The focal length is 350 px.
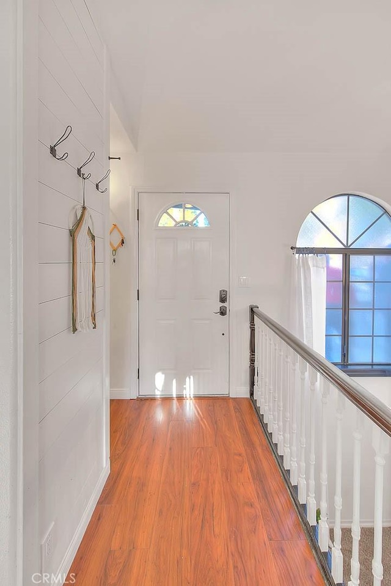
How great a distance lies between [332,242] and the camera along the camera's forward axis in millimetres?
3471

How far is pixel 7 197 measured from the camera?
989 millimetres

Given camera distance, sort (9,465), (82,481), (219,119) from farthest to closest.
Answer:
(219,119), (82,481), (9,465)

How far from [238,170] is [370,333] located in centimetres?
207

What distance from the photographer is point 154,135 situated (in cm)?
307

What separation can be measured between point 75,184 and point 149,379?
2.24m

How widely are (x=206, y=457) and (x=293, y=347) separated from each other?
100cm

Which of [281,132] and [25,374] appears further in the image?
[281,132]

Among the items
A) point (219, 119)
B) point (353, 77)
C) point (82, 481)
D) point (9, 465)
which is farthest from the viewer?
point (219, 119)

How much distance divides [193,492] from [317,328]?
1.93m

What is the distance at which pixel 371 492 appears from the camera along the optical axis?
3.30 metres

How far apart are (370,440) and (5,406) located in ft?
10.8

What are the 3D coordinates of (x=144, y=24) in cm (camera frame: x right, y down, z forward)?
(-27, -142, 186)

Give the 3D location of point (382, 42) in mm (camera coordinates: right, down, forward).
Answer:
(1113, -1489, 2096)

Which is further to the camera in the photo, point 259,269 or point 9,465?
point 259,269

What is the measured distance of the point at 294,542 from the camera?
62.8 inches

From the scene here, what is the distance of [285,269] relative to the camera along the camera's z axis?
3357 mm

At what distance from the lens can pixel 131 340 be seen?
3.31 m

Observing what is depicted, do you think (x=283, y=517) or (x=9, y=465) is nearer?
(x=9, y=465)

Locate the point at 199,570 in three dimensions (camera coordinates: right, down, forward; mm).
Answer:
(16, 1139, 1448)

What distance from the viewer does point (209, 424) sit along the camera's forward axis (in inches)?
110

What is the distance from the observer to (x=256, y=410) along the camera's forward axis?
3010 mm

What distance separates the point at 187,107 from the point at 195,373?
2291mm
